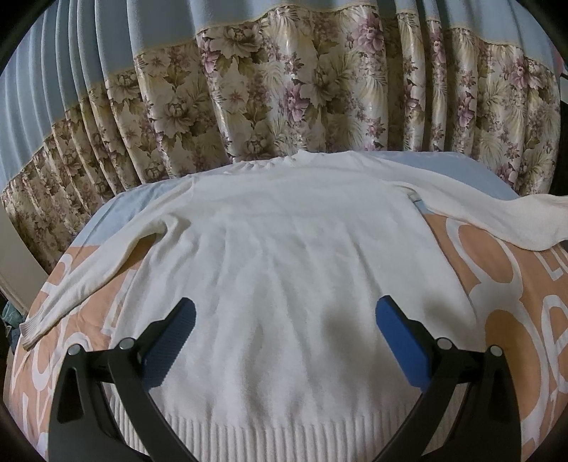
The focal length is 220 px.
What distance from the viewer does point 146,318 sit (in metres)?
0.190

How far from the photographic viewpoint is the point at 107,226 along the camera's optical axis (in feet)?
1.217

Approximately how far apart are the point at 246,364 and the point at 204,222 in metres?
0.218

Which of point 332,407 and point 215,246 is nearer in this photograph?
point 332,407

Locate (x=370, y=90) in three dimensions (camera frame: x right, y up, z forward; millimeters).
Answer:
(227, 376, 454)

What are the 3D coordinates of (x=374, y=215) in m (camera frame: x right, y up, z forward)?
(0.114, 0.023, 0.261)

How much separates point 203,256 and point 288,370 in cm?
16.9

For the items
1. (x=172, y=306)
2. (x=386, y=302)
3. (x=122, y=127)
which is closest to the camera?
(x=386, y=302)

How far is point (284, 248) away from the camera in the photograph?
24.3cm

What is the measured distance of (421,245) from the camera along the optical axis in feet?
0.685

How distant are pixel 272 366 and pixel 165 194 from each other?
1.258 feet

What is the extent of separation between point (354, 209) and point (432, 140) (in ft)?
1.663

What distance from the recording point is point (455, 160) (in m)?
0.369

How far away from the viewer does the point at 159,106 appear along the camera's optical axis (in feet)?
1.596

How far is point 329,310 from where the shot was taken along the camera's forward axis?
17.7cm

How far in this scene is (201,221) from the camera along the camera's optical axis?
31.1 cm

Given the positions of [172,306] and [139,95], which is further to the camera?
[139,95]

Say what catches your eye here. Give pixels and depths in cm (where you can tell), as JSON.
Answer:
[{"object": "cream-white long-sleeved knit sweater", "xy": [284, 248], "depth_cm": 24.3}, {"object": "peach-and-white lettered bedcover", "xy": [497, 284]}, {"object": "pale blue top band", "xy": [251, 10]}]
